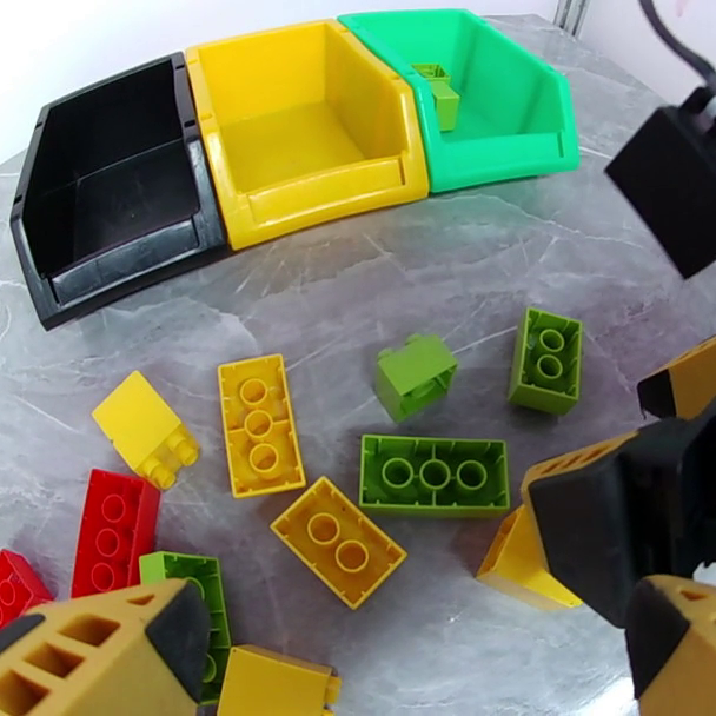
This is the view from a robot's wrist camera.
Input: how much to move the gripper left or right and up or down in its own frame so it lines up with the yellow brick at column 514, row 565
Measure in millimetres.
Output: 34 mm right; 66 mm down
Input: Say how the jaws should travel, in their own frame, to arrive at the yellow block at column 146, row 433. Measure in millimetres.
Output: 121 mm left; 27 mm down; 98 mm forward
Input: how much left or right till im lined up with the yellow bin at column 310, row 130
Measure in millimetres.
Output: 85 mm left
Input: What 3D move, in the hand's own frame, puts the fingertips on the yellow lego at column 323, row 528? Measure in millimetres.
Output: 42 mm left; 63 mm down; 86 mm forward
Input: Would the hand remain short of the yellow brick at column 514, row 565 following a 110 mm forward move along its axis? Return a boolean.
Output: False
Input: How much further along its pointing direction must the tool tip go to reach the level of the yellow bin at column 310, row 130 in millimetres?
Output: About 329 mm
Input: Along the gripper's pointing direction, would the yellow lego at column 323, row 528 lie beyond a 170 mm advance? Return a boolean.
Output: False
